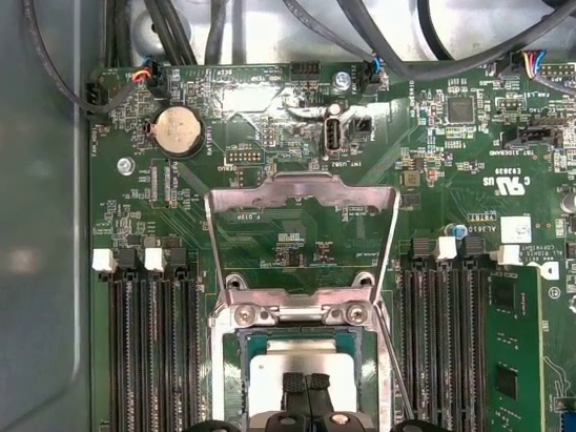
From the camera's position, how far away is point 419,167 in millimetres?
181

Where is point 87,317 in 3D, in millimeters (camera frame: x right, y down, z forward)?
(-85, 43, 173)

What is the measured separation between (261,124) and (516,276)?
0.389 feet

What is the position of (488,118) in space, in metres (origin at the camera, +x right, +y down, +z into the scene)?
(0.087, -0.043, 0.184)

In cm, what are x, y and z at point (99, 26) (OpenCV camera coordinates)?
(-8.7, -8.7, 19.3)

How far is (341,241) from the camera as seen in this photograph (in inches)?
7.06

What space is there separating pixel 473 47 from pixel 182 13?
0.140 meters

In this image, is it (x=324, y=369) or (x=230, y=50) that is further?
(x=230, y=50)

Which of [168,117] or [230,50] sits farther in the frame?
[230,50]

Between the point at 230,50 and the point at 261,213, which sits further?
the point at 230,50

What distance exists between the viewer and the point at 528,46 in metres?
0.195

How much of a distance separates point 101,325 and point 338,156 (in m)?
0.124

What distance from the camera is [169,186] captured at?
180 mm

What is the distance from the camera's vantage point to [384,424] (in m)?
0.172

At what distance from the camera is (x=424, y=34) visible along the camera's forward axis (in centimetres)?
19.4

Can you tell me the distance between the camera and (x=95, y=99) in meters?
0.174

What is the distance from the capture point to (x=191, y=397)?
173 mm

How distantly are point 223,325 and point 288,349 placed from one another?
0.029 meters

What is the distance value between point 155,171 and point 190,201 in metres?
0.020

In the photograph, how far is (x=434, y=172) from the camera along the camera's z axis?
0.593 ft

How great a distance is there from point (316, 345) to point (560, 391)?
10.8cm
